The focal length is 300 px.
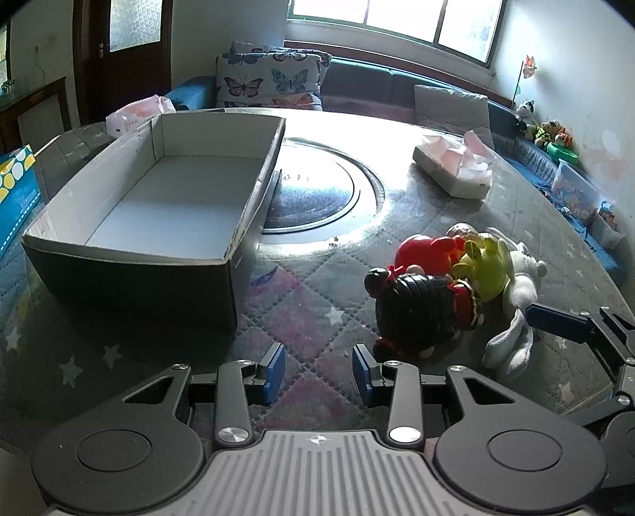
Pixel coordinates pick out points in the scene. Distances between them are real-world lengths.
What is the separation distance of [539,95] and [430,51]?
1.047 m

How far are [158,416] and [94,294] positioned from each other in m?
0.171

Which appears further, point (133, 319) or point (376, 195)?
point (376, 195)

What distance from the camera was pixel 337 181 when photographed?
15.00 inches

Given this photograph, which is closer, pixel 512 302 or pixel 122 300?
pixel 122 300

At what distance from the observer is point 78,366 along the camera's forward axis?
0.158 meters

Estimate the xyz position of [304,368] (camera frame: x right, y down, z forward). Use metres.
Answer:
(-0.011, 0.060, 0.194)

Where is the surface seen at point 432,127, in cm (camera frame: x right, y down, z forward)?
(75.9, -103.1, 170.6)

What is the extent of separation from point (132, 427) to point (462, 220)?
0.400 meters

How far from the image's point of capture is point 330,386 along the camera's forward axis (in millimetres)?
187

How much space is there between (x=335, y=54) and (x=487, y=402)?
243.2 centimetres

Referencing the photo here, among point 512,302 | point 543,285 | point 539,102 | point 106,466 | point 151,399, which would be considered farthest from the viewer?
point 539,102

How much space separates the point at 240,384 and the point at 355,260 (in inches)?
7.95

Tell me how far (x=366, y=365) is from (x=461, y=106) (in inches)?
84.10

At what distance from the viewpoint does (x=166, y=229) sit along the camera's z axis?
10.28 inches

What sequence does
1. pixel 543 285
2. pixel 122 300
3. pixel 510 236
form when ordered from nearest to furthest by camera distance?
1. pixel 122 300
2. pixel 543 285
3. pixel 510 236

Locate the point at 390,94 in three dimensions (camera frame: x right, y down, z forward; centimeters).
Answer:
(47.0, -124.2, 165.9)

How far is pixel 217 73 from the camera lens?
1.320 metres

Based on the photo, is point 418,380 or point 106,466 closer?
point 106,466

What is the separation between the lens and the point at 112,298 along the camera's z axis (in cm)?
17.5

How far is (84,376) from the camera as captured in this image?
0.155m

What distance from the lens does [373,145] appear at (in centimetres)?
49.3

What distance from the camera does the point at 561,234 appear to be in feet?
1.348
